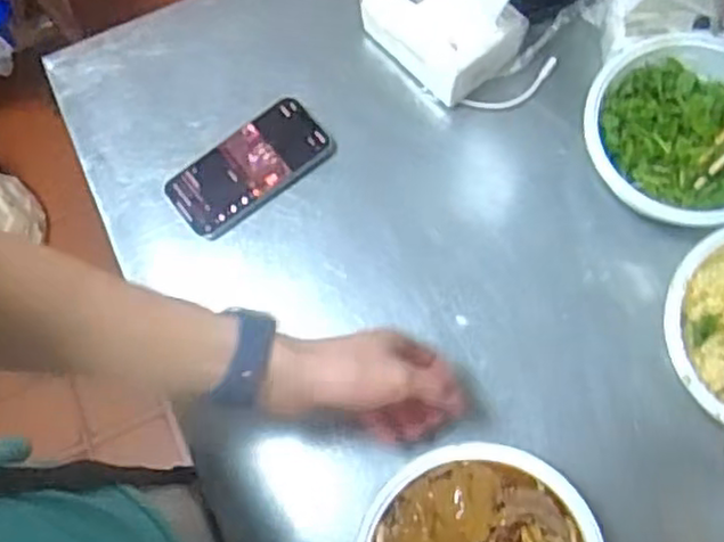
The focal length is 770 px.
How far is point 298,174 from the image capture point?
2.225 ft

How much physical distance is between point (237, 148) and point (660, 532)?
1.558ft

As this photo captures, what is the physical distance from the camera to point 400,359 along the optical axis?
0.495 meters

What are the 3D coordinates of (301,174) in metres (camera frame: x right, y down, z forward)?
(-0.053, -0.085, 0.678)

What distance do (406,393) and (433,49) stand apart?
326mm

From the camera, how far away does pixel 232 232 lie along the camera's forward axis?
2.193 feet

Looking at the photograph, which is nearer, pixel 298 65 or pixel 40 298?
pixel 40 298

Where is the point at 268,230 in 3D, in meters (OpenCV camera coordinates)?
(-0.081, -0.035, 0.669)

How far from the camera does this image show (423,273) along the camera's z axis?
649 mm

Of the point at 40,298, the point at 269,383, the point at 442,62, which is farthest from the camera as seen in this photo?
the point at 442,62

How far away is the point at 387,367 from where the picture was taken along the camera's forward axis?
0.482 metres

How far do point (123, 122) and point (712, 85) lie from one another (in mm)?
532

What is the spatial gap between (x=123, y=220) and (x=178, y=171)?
2.60 inches

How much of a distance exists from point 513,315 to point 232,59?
35.2 cm

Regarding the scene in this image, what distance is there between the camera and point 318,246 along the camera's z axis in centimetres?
66.3

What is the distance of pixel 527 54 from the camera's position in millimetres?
705

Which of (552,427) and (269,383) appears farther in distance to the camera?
(552,427)

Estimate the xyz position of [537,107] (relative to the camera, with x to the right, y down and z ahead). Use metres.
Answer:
(0.159, -0.148, 0.687)

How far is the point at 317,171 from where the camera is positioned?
0.681 m

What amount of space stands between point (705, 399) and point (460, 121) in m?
0.317

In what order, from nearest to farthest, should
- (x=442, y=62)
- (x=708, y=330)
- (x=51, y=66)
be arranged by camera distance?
(x=708, y=330) < (x=442, y=62) < (x=51, y=66)

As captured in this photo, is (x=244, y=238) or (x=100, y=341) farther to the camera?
(x=244, y=238)

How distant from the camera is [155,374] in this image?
45.6 centimetres
